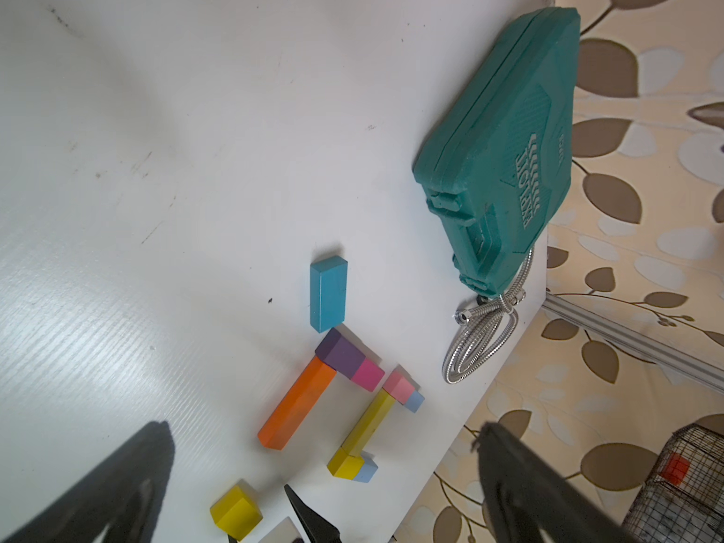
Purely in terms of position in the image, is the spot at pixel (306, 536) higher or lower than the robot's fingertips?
Lower
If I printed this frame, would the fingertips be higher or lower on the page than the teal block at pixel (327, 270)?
Lower
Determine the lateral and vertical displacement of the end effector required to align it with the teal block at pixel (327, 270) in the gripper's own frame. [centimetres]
0.2 cm right and 3.3 cm down
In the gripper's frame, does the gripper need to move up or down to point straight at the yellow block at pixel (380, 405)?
Down
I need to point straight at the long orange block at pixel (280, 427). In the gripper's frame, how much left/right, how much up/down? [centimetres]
4.1 cm left and 17.2 cm down
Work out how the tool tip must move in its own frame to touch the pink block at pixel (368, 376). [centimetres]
4.9 cm right, 18.0 cm down and 19.9 cm forward
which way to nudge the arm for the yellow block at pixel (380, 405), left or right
Right
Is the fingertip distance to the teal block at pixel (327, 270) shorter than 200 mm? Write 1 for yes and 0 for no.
1
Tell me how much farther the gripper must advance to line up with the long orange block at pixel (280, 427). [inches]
5.2 in
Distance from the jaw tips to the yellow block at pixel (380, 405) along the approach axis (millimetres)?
222 mm
